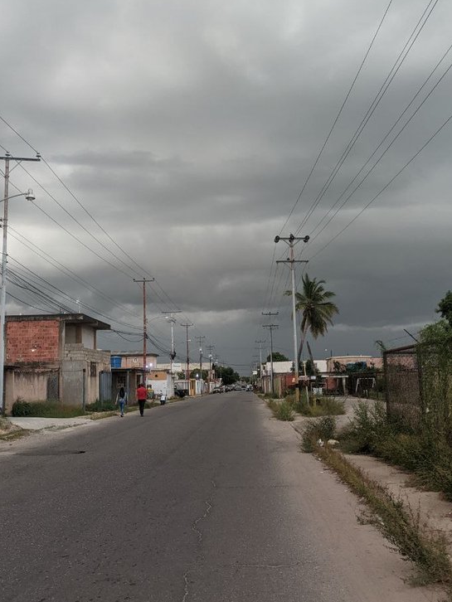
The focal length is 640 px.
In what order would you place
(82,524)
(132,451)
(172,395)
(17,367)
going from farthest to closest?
(172,395), (17,367), (132,451), (82,524)

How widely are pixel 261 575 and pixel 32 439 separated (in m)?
15.4

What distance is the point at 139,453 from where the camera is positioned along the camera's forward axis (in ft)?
47.5

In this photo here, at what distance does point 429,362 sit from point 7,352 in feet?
105

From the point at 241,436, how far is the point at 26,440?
6.45 m

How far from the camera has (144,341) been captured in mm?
53179

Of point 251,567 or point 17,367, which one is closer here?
point 251,567

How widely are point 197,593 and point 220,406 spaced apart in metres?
39.3

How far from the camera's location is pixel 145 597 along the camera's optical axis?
494cm

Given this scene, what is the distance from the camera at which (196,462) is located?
13.1 metres

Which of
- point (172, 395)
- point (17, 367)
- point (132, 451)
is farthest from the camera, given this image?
point (172, 395)

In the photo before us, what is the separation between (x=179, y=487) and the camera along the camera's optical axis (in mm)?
10028

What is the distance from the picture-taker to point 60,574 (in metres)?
5.48

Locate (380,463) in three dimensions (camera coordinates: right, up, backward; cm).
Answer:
(286, -303, -1185)

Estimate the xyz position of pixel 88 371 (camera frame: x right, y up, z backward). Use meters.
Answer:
(-8.27, -4.28, -38.38)

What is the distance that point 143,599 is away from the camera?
4.90 m

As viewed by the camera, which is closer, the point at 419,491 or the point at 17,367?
the point at 419,491

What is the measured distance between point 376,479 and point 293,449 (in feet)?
20.8

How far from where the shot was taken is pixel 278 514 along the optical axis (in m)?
8.09

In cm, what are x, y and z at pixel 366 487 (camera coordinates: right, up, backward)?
(202, -269, -916)

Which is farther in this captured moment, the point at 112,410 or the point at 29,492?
the point at 112,410

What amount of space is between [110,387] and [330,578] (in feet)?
133

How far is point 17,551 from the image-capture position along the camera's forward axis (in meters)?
6.22
